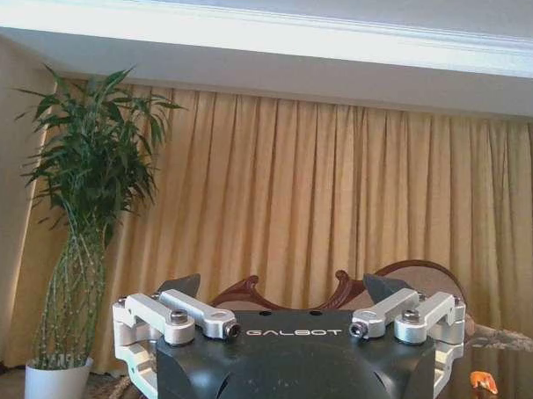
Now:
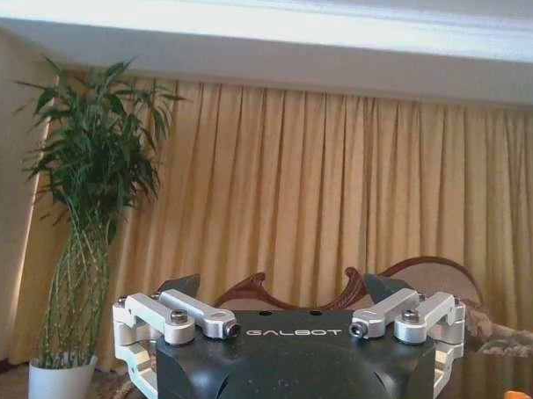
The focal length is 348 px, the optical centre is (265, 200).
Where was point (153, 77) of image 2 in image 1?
[150, 86]
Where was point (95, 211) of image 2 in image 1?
[92, 215]
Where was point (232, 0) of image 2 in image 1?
[227, 13]
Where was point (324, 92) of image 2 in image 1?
[316, 102]
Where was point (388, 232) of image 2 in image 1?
[377, 237]
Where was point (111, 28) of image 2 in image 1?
[110, 39]
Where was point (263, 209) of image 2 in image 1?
[256, 214]
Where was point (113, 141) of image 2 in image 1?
[110, 148]
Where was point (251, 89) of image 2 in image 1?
[246, 97]
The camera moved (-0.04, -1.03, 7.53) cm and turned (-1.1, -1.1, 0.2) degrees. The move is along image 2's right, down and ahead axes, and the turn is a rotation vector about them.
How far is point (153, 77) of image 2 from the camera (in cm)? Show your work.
Same point in image 1: (150, 86)
Lens distortion: small
Corrected for the turn = (150, 86) rotated by (1.1, 1.1, -0.2) degrees = (156, 80)
Parallax in x = 156 − 153 = 3 px, too small to triangulate
Depth by eye ≈ 279.6 cm
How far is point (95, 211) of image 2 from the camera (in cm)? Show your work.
Same point in image 1: (92, 215)
Lens distortion: small
Corrected for the turn = (92, 215) rotated by (1.1, 1.1, -0.2) degrees = (100, 209)
Parallax in x = 100 − 95 = 5 px, too small to triangulate
Depth by eye ≈ 197.5 cm
